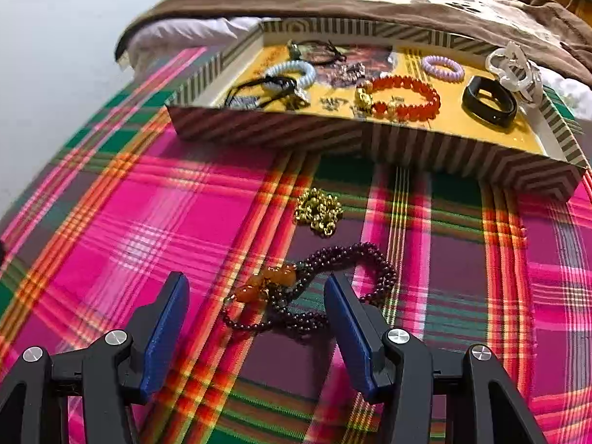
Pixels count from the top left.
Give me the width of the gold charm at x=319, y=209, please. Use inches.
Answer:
1.0
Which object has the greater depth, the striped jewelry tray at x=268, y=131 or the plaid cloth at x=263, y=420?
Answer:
striped jewelry tray
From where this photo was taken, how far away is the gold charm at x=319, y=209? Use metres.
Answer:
0.166
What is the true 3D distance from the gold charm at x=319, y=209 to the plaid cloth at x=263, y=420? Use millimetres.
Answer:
113
